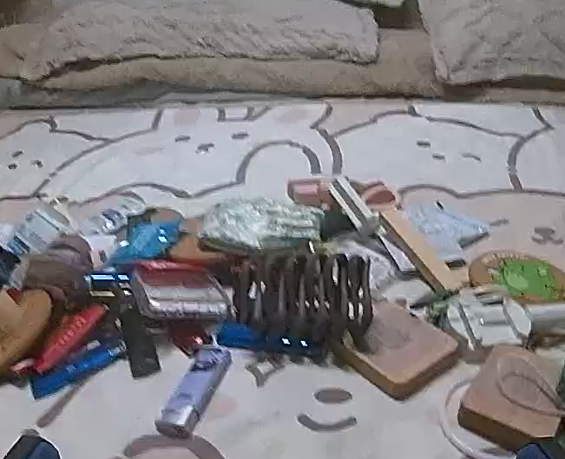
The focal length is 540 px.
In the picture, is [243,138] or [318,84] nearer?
[243,138]

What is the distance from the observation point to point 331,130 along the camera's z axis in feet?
2.437

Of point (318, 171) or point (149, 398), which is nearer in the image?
point (149, 398)

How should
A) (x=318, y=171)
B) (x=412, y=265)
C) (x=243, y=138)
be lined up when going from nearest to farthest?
1. (x=412, y=265)
2. (x=318, y=171)
3. (x=243, y=138)

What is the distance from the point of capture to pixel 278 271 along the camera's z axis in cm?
38.3

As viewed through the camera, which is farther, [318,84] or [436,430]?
[318,84]

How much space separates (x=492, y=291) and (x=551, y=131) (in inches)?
17.43

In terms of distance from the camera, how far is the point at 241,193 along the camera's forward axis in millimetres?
603

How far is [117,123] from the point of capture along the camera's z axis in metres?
0.843

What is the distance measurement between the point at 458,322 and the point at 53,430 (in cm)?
29.3

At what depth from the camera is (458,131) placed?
0.722m

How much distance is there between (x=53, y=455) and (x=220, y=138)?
0.676 metres

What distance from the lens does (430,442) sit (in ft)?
0.964

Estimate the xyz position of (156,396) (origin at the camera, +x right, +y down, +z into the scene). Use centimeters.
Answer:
(-8.7, 11.3, 34.9)

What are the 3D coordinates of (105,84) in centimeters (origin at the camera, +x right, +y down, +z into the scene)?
(-32.0, -26.9, 92.0)

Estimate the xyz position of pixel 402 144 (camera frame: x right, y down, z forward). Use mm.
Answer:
(156, -113, 689)

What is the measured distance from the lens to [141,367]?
14.50 inches

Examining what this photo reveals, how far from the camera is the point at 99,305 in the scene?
42.2 cm

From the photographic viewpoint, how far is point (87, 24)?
3.008 feet

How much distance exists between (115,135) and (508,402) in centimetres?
69.1

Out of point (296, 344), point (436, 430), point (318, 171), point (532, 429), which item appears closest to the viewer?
point (532, 429)

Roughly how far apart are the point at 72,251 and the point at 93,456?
0.216 m

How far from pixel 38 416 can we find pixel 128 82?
0.716 meters
